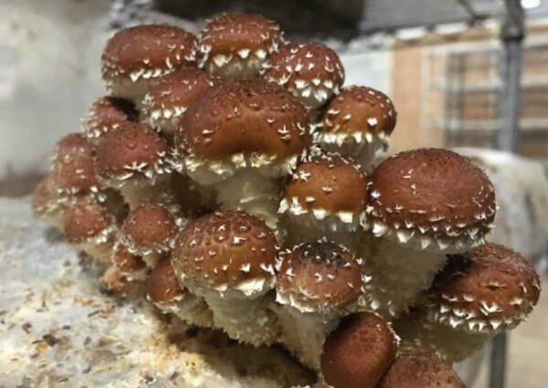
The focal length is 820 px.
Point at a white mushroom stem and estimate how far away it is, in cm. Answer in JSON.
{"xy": [396, 274], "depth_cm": 38.0}
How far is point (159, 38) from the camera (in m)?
0.402
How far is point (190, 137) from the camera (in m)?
0.349
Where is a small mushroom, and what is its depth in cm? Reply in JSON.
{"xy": [422, 218], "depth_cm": 33.3}
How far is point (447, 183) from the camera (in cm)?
33.5
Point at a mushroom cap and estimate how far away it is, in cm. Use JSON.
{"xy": [244, 122], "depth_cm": 34.1}
